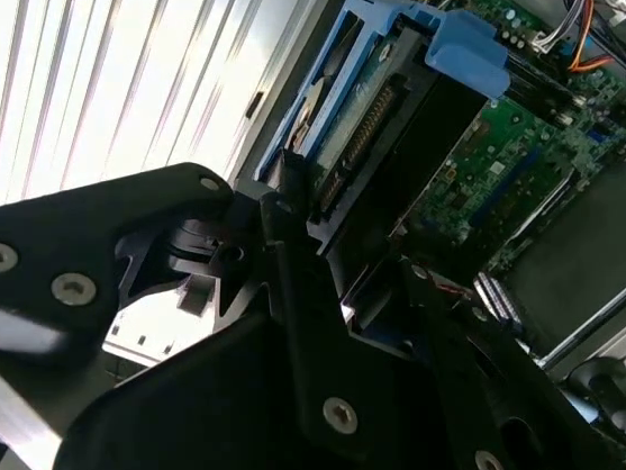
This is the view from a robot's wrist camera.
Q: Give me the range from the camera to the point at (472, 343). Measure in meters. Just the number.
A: 0.108
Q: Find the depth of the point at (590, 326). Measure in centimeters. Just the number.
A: 40.5
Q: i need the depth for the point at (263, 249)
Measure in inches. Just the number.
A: 4.0
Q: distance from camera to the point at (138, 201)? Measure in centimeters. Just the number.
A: 9.1
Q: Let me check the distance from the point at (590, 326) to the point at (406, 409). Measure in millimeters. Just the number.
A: 403
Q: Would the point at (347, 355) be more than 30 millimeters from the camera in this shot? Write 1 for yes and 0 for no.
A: 1
